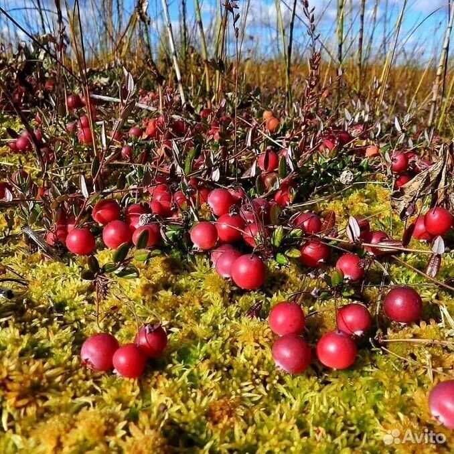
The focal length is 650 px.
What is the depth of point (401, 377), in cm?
20.9
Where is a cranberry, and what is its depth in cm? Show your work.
Position in the image: (99, 351)
Edges: (89, 367), (110, 334)
Size in pixels = √((110 - 89)² + (367 - 334)²) = 39 px
True size ≈ 1.2 cm
Distance = focal length · true size / size in pixels = 650 · 1.2 / 39 = 20.0 cm
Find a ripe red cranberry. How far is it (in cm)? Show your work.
Position in the image: (292, 353)
Edges: (276, 339), (307, 367)
Size in pixels = √((307 - 276)² + (367 - 339)²) = 42 px
True size ≈ 1.3 cm
Distance = focal length · true size / size in pixels = 650 · 1.3 / 42 = 20.1 cm
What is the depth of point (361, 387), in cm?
20.8
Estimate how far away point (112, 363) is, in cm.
20.5
